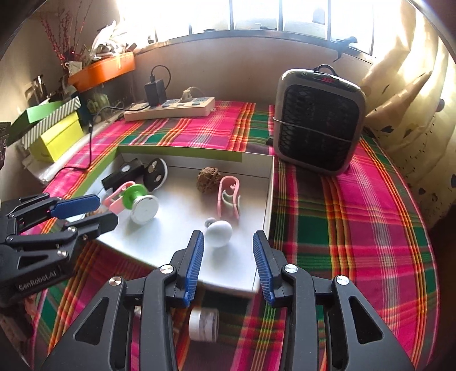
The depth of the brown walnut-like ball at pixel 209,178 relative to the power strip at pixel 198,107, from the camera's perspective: closer.
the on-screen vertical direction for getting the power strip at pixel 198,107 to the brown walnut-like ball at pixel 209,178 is down
